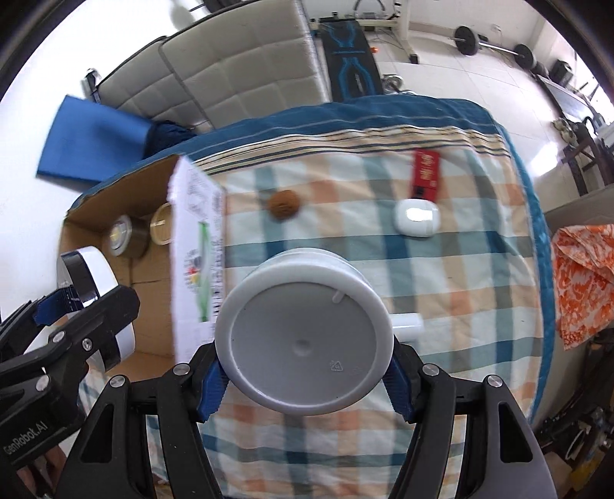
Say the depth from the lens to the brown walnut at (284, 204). around 27.6 centimetres
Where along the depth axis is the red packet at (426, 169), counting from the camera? around 25.1 centimetres
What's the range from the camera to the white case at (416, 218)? around 24.4 centimetres
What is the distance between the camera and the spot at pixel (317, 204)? around 28.4 centimetres
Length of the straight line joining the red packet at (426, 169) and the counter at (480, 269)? around 14.2 centimetres
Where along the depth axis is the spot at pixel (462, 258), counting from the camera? around 24.2 centimetres
